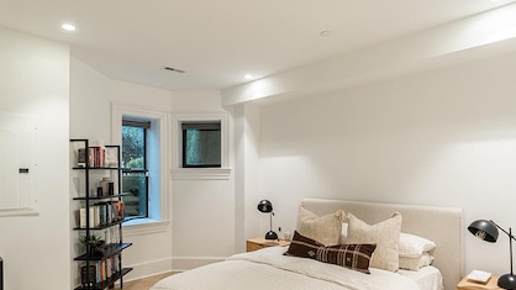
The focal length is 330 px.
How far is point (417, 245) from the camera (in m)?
2.81
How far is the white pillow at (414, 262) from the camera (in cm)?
276.4
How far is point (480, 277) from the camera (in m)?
2.57
